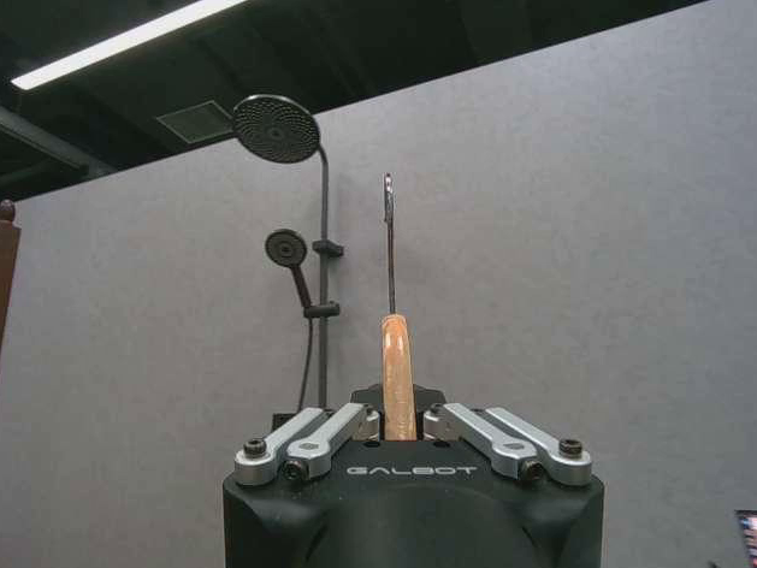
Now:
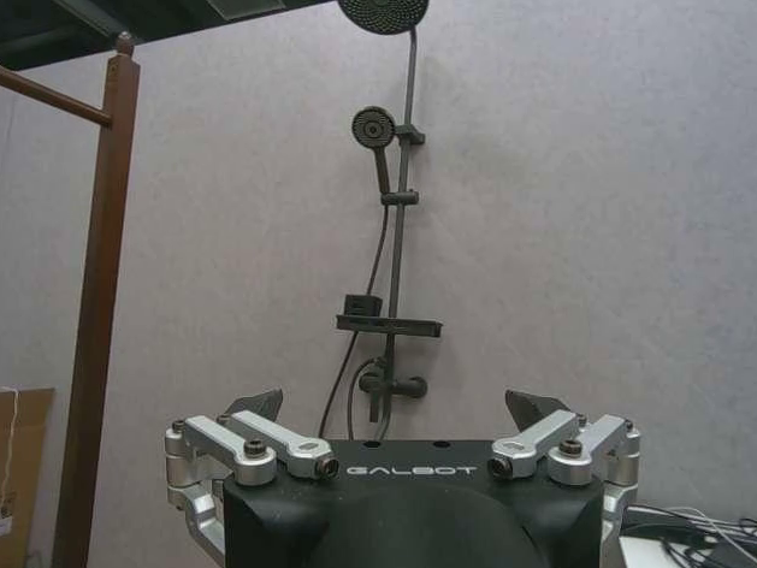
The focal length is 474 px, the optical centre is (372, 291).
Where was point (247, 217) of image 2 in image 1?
[182, 339]
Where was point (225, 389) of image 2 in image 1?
[163, 523]
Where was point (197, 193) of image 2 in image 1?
[136, 318]
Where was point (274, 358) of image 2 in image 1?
[212, 484]
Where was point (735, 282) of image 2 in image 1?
[648, 367]
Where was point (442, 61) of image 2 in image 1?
[353, 178]
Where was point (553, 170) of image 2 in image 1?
[463, 271]
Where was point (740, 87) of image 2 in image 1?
[618, 182]
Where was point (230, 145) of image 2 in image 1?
[166, 269]
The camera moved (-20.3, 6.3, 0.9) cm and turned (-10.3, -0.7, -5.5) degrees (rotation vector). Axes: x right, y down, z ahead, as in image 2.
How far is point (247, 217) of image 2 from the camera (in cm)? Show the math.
Same point in image 1: (182, 339)
Lens distortion: small
With the camera's turn undone = (182, 339) rotated by (10.3, 0.7, 5.5) degrees = (189, 236)
Disparity in x = 189 − 247 = -58 px
Pixels from centre = 189 − 372 = -183 px
Depth = (focal length × move right − pixels from centre × move ahead) ÷ disparity = (474 × (-20.3) − (-183) × 0.9) ÷ (-58) = (-9622.2 − (-164.7)) ÷ (-58) = -9457.5 ÷ (-58) = 163.1 cm
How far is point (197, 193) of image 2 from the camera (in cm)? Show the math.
Same point in image 1: (136, 318)
Lens distortion: small
With the camera's turn undone = (136, 318) rotated by (10.3, 0.7, 5.5) degrees = (143, 210)
Disparity in x = 143 − 197 = -54 px
Pixels from centre = 143 − 372 = -229 px
Depth = (focal length × move right − pixels from centre × move ahead) ÷ disparity = (474 × (-20.3) − (-229) × 0.9) ÷ (-54) = (-9622.2 − (-206.1)) ÷ (-54) = -9416.1 ÷ (-54) = 174.4 cm
